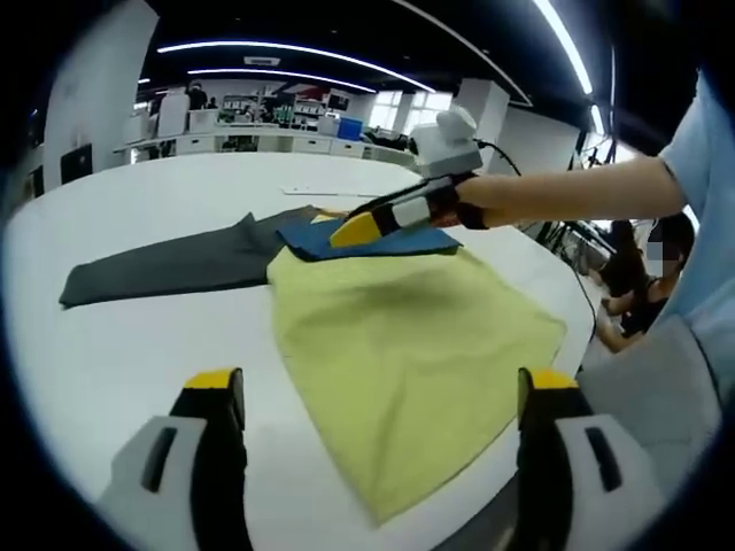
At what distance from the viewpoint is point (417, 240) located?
1.278ft

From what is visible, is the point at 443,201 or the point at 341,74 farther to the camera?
the point at 341,74

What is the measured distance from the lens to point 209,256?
25.3cm

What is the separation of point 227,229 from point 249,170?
412mm

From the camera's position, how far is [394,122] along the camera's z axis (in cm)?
553.0

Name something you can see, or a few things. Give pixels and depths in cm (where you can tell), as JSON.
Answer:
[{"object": "white table", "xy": [138, 356]}, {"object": "yellow garment", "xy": [402, 344], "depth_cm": 21.7}]

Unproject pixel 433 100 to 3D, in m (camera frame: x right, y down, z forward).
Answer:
(1.325, -4.062, 4.647)

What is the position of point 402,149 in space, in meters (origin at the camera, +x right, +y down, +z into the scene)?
(0.319, -1.580, 2.896)

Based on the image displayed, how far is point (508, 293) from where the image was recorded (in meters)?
0.345

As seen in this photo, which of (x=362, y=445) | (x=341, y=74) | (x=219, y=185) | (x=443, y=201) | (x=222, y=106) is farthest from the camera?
(x=341, y=74)

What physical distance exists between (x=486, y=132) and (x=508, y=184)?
4.411 m

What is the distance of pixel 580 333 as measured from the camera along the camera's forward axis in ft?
0.967

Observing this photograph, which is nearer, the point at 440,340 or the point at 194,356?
the point at 194,356

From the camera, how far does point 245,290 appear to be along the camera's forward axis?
224mm

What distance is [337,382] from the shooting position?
168 millimetres

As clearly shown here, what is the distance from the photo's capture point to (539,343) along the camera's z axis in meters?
0.257

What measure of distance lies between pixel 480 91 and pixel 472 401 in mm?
4689

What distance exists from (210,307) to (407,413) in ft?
0.664
